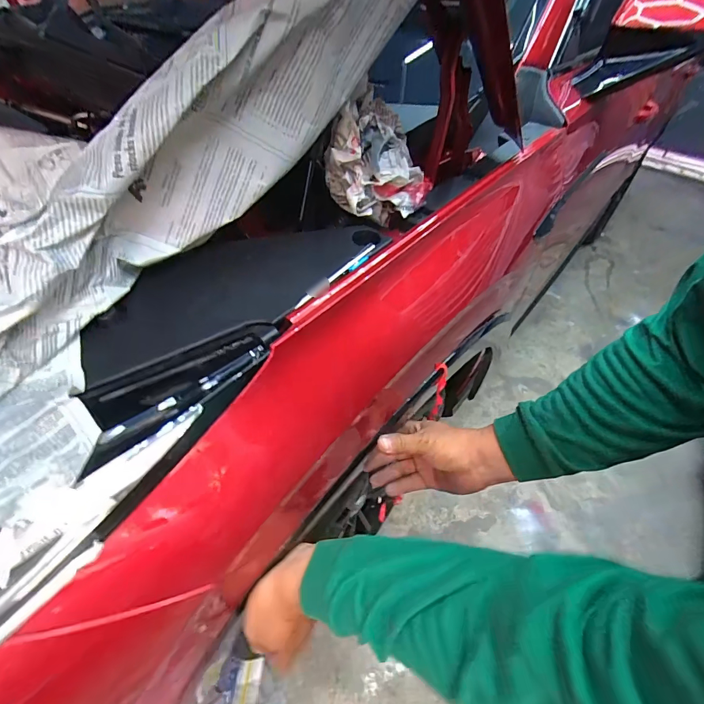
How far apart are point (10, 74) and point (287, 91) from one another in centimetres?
118.0

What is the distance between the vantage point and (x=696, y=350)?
34.8 centimetres

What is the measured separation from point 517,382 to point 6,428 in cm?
171.5

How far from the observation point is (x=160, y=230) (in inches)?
14.45

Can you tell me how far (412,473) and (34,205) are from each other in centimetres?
50.0

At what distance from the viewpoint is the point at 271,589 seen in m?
0.405

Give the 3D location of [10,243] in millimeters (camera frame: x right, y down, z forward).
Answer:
(-261, -83, 295)

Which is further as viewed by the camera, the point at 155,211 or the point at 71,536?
the point at 155,211

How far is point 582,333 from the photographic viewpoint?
200.1cm

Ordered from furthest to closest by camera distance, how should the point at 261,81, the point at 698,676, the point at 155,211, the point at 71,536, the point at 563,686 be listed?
1. the point at 155,211
2. the point at 261,81
3. the point at 71,536
4. the point at 563,686
5. the point at 698,676

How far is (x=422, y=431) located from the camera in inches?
19.09

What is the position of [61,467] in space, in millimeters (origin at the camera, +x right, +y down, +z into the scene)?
(-198, 79, 263)

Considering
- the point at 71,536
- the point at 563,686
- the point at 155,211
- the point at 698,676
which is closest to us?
the point at 698,676

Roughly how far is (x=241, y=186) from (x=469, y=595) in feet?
1.316

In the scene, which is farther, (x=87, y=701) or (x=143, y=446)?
(x=87, y=701)

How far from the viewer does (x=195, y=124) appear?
1.068 feet

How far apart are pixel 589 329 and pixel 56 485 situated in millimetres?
2299

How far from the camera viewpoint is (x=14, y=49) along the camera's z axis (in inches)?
37.27

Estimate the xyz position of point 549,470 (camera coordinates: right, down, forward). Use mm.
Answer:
(222, 133, 434)

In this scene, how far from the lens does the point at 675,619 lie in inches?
6.98

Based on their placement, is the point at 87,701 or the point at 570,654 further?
the point at 87,701

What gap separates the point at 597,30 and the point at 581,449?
0.938 m

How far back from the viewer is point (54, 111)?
3.528 feet
